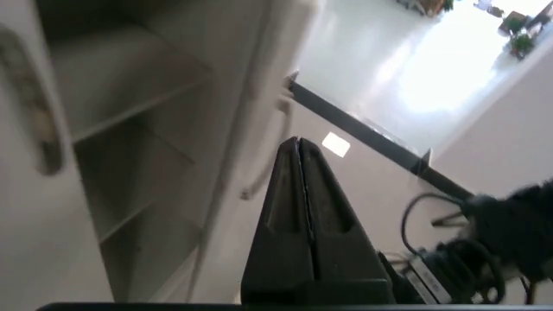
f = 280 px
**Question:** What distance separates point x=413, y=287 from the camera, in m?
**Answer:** 0.295

